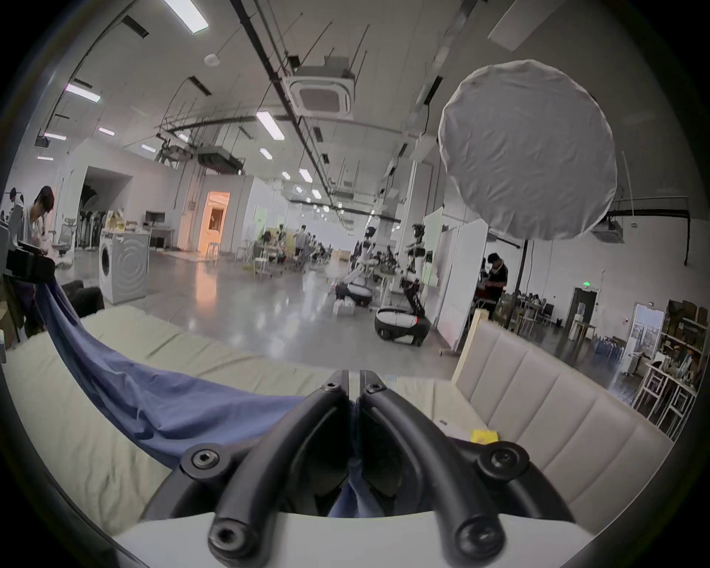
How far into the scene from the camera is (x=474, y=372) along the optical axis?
0.761 m

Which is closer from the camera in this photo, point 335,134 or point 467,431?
point 467,431

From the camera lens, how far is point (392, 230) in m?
7.074

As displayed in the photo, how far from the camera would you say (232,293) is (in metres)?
3.201

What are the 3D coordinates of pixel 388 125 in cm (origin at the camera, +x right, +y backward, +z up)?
(94.5, -484.3, 452.1)

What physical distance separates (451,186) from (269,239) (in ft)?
18.727

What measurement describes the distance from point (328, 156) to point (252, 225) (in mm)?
3617

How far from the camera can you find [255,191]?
6193 millimetres

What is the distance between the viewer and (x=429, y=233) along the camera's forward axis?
3.942 m

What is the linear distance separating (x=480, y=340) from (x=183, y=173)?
28.097ft

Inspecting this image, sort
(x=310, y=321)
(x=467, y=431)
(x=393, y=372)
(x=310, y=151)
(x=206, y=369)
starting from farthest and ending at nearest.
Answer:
(x=310, y=151) → (x=310, y=321) → (x=393, y=372) → (x=206, y=369) → (x=467, y=431)

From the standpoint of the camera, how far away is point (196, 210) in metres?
5.787

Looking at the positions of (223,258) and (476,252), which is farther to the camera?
(223,258)

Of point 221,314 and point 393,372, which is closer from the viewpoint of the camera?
point 393,372

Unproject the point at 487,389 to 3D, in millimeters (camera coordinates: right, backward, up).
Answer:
(515, -644, -410)

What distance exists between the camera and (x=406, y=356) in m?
2.264

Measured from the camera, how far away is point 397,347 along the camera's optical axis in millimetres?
2479

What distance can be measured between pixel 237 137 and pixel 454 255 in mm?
7278

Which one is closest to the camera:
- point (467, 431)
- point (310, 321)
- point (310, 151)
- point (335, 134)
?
point (467, 431)

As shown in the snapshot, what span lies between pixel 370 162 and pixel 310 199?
247.5 cm

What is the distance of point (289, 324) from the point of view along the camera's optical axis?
256.9cm

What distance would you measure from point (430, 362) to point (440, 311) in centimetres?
127.5

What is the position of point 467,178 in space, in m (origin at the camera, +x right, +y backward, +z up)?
(0.522, -0.806, 0.492)
